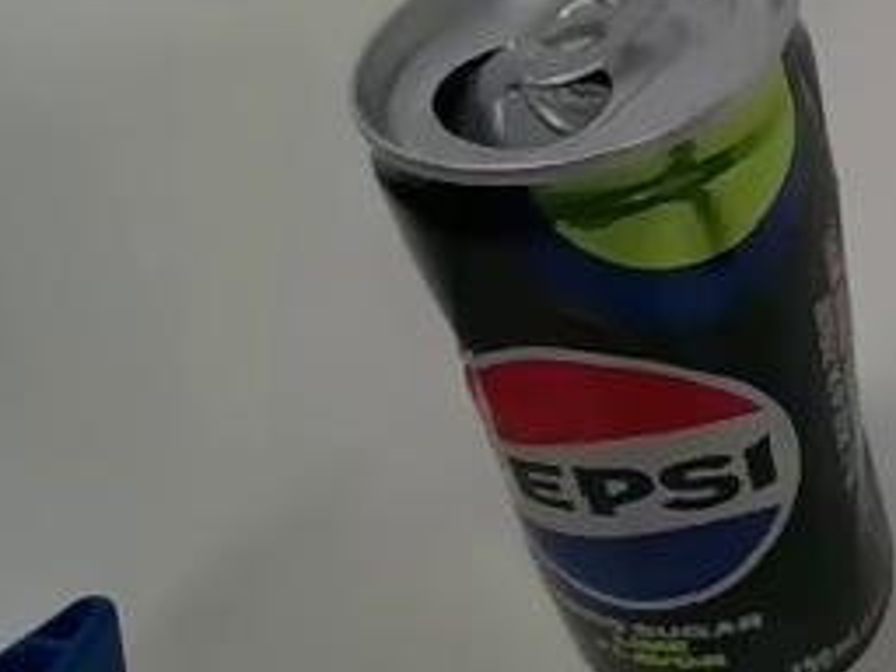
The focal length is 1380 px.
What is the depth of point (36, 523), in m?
0.26
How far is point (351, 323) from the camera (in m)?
0.29
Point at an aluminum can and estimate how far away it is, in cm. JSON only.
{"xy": [631, 313], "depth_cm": 14.8}
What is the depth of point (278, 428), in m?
0.27
